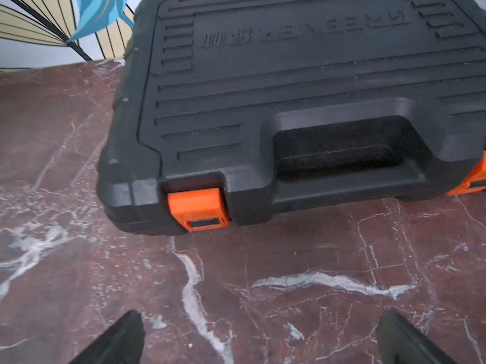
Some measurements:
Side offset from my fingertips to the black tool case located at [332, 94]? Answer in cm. right 5.6 cm
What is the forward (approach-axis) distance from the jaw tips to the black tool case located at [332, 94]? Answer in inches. around 5.6 in
